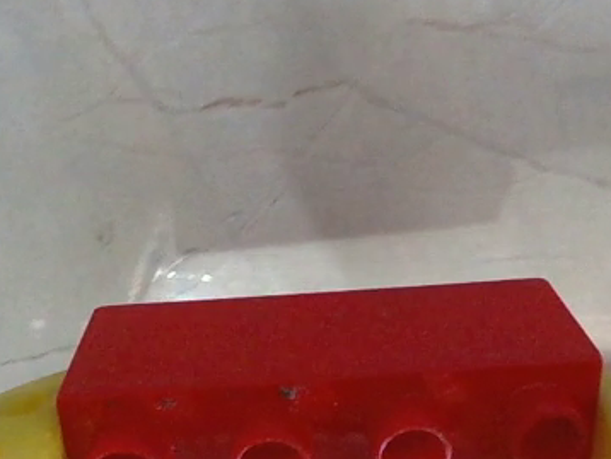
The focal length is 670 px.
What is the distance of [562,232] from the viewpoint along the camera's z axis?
14.0 centimetres

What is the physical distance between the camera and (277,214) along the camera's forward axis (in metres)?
0.133

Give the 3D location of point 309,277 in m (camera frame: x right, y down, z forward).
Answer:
(0.001, 0.009, 0.138)

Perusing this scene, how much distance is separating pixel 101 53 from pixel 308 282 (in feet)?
0.196

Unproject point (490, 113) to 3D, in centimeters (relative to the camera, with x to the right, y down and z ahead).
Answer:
(3.7, -2.3, 13.0)

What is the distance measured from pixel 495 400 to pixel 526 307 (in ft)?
0.047

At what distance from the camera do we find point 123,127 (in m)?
0.124

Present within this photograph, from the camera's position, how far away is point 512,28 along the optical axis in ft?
0.407

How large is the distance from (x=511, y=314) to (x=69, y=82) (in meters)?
0.086

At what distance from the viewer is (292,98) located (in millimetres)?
125

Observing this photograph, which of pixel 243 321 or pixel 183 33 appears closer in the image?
pixel 243 321

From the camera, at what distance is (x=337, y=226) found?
0.443 ft

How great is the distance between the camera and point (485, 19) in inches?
4.84

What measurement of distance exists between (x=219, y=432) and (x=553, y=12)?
3.81 inches

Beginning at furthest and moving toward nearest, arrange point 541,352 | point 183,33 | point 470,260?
1. point 470,260
2. point 183,33
3. point 541,352

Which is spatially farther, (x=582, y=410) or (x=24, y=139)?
(x=24, y=139)

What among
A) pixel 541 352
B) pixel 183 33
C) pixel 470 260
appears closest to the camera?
pixel 541 352

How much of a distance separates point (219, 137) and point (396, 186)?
3.6 cm

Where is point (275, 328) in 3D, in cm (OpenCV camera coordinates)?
(-0.4, 1.2, 8.8)

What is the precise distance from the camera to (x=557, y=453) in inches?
3.21

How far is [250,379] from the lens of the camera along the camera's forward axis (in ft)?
0.260

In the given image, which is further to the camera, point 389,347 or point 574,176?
point 574,176
